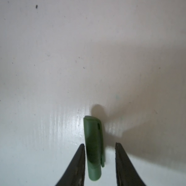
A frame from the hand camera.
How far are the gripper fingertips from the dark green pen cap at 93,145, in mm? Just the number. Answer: 7
